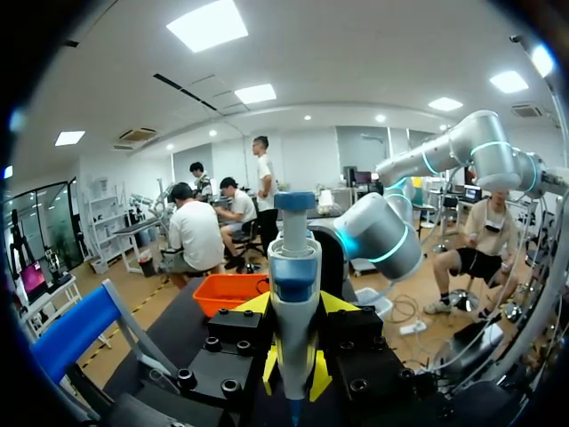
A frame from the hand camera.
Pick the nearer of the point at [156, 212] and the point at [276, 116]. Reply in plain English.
The point at [156, 212] is closest.
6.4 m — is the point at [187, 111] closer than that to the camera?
Yes
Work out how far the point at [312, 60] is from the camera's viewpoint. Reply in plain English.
It's 1.67 m away.
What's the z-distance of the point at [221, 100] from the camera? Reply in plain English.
I'd say 2.57 m.
